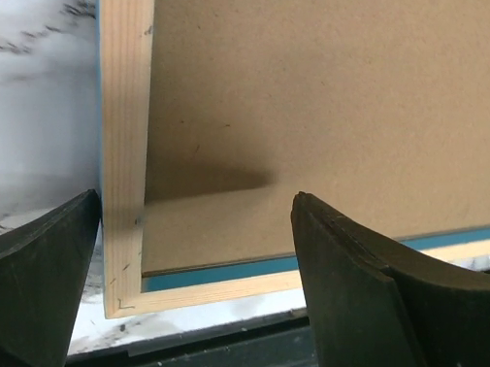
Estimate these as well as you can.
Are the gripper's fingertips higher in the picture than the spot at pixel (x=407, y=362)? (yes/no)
Yes.
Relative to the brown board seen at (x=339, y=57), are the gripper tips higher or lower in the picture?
Lower.
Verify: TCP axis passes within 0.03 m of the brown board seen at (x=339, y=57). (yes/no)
No.
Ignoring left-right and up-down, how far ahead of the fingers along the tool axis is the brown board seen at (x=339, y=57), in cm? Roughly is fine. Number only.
4
